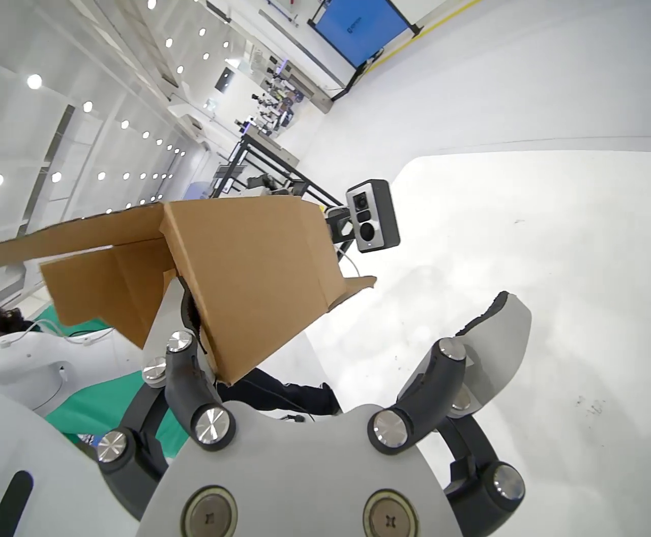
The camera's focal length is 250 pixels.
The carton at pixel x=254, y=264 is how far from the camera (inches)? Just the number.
5.4
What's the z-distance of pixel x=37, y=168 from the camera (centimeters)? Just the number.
337.0
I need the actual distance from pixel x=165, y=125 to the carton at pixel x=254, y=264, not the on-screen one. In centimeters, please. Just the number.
680.8
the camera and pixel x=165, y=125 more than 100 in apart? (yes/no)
yes
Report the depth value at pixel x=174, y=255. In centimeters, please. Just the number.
12.6
